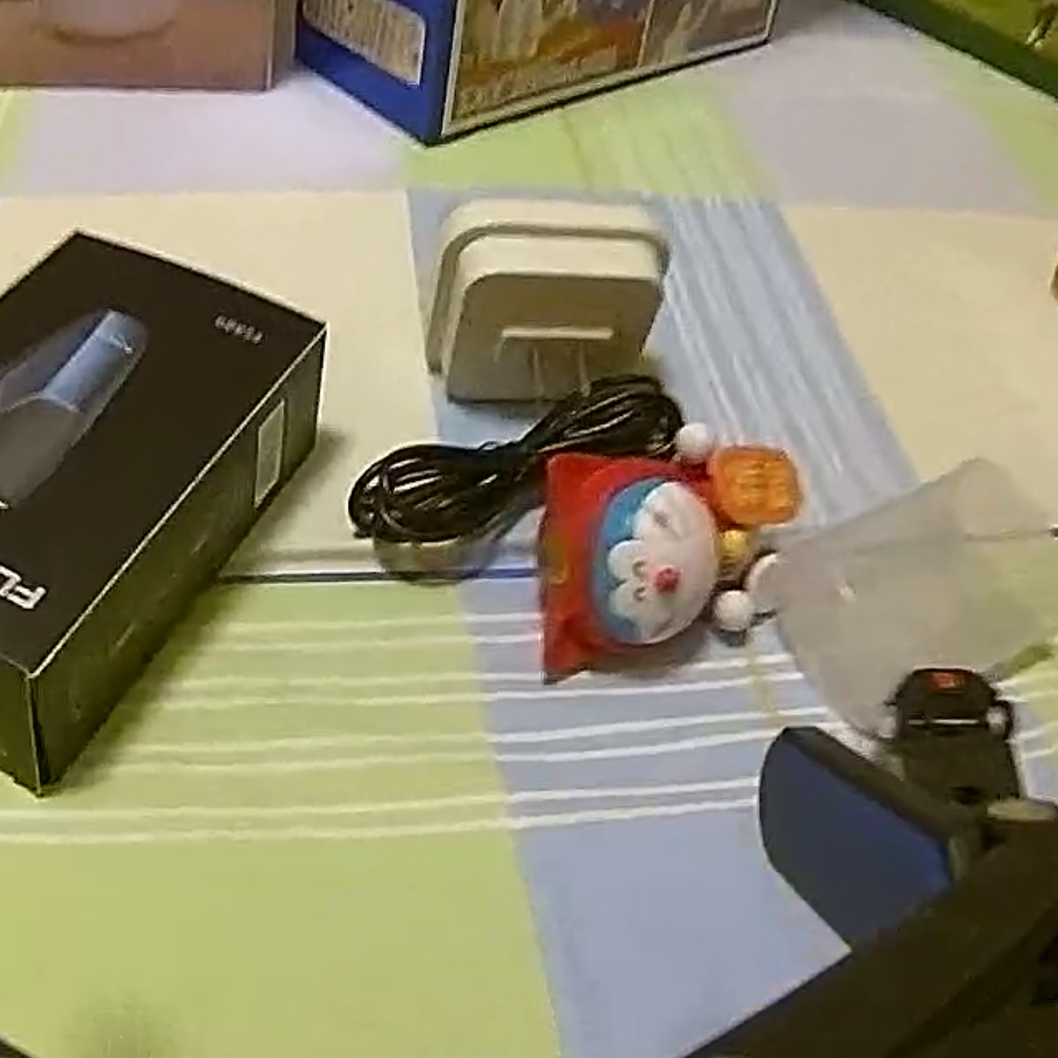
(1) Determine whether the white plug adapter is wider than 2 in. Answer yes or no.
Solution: yes
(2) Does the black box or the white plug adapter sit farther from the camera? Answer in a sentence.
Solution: Comparing how far the black box and the white plug adapter are from the camera, the farther is the white plug adapter.
